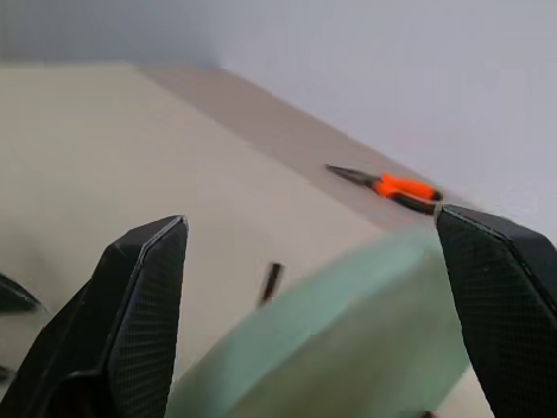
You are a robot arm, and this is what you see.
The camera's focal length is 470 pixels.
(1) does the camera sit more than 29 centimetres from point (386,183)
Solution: Yes
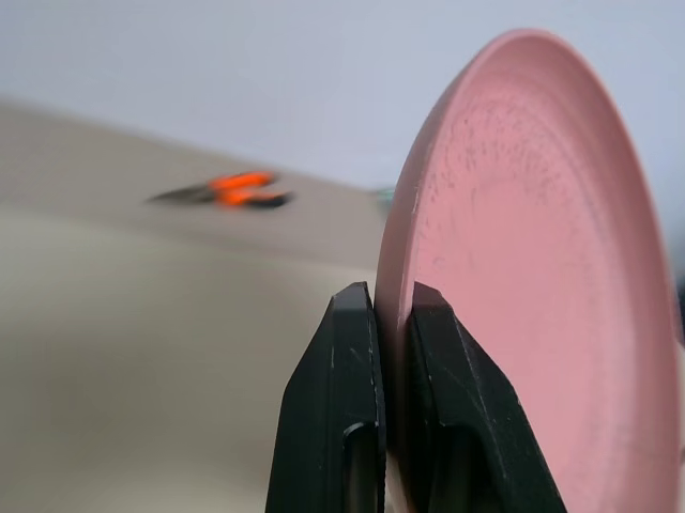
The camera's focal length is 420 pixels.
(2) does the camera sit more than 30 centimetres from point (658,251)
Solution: No
